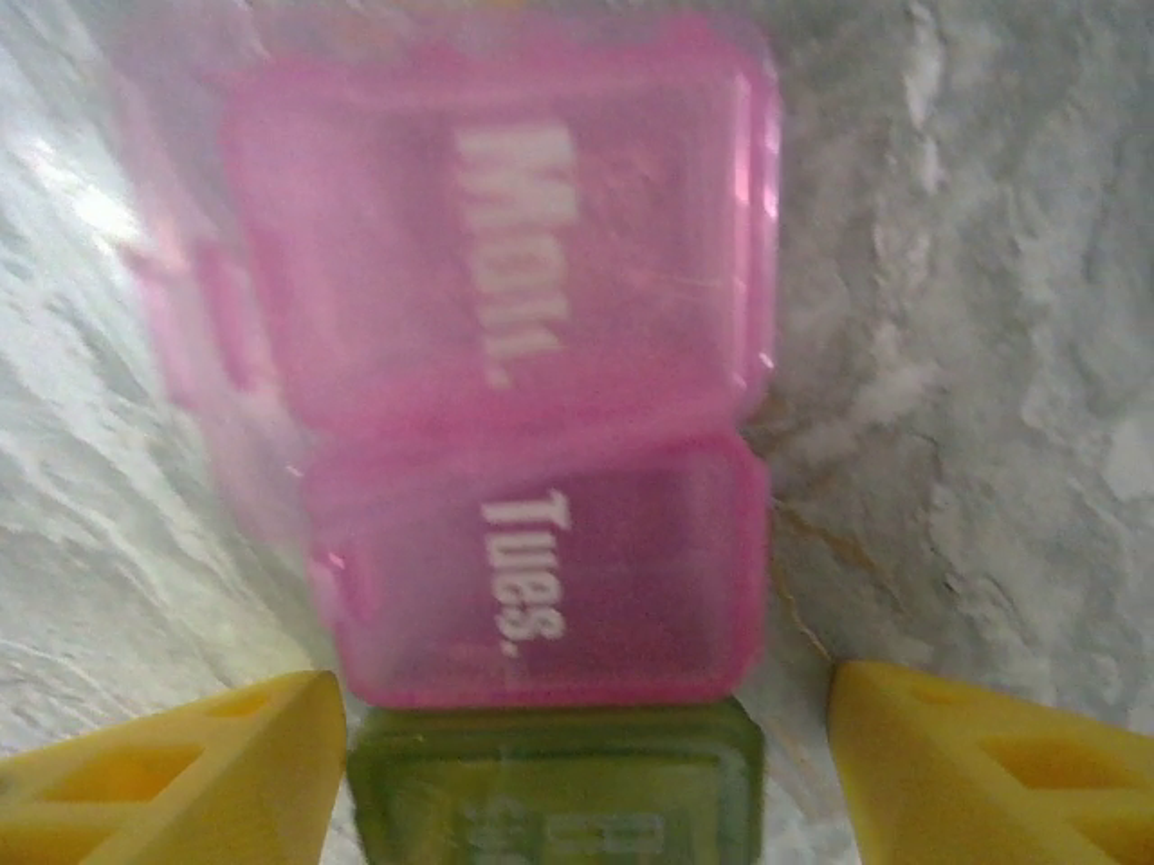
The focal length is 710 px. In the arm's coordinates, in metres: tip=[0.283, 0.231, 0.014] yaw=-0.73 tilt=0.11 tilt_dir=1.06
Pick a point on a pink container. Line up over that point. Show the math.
Pink container: pixel (603, 586)
Spot straight below the gripper: (587, 699)
Gap right in the image ≈ 0.002 m
Gap up in the image ≈ 0.027 m
Image right, in the arm's axes = (cos(yaw), sin(yaw)) = (cos(-0.73), sin(-0.73)) = (0.745, -0.667)
Image up, in the arm's axes = (-sin(yaw), cos(yaw)) = (0.667, 0.745)
Move = gap right × image right + gap up × image up = 0.002 × (0.745, -0.667) + 0.027 × (0.667, 0.745) = (0.019, 0.019) m
New position = tip + move = (0.283, 0.231) + (0.019, 0.019) = (0.302, 0.250) m
Length of the move = √(0.019² + 0.019²) = 0.027 m
Lined up already (within 0.02 m)? 0.027 ≥ 0.02, so no
